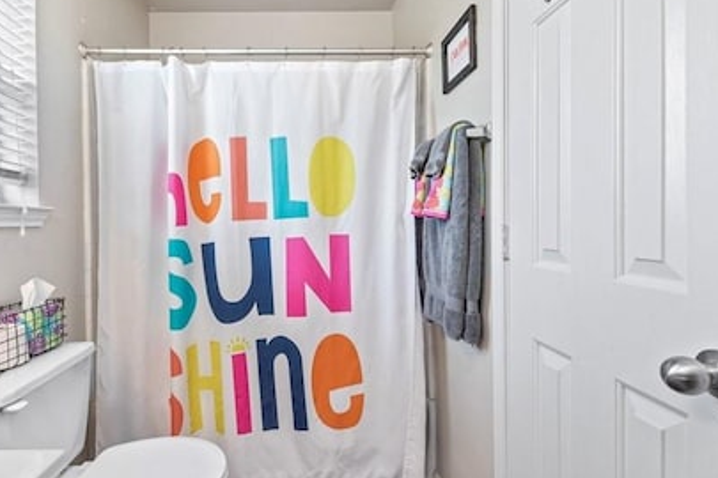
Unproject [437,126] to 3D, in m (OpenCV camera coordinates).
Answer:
(0.28, -0.44, 1.81)

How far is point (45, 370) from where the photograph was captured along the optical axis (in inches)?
39.3

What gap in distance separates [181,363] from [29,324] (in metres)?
0.66

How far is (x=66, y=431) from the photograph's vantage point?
1.11 metres

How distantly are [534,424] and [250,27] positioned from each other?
2.45 meters

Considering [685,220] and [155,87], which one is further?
[155,87]

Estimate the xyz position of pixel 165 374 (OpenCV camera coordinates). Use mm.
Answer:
(-778, 541, 1669)

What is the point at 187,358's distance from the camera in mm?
1668

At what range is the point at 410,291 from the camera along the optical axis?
179 cm

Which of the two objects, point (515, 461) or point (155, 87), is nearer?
point (515, 461)

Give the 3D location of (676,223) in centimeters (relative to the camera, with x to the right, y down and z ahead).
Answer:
(44, -2, 71)

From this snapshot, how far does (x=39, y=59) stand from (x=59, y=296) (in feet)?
2.64

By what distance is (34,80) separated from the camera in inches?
50.1

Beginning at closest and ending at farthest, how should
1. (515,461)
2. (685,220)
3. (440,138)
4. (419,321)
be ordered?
1. (685,220)
2. (515,461)
3. (440,138)
4. (419,321)

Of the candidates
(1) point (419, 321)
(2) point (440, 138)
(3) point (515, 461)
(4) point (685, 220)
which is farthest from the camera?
(1) point (419, 321)

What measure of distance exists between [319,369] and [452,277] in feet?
2.28

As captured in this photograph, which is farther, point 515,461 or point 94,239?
point 94,239

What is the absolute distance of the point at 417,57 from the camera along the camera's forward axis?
1912mm

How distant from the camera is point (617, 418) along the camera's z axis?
2.74 ft

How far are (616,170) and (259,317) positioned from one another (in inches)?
50.7

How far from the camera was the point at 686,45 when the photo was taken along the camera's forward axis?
0.69 m

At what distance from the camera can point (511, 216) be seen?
1194 millimetres

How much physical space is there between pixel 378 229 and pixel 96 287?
1144 mm
